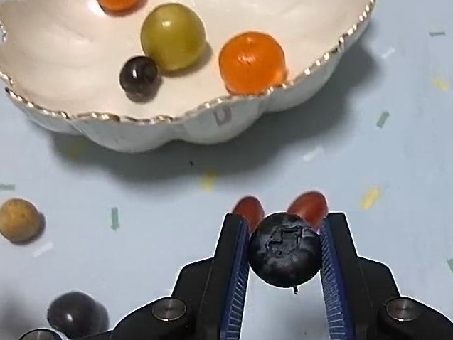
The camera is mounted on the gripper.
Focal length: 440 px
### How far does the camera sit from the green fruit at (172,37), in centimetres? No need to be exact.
29 cm

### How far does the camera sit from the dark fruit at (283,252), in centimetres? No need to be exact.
11 cm

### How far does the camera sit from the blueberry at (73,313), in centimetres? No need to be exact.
18 cm

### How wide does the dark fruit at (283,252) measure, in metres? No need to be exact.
0.02 m

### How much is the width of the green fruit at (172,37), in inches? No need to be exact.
2 in

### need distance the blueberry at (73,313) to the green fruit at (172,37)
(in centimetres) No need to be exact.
19 cm

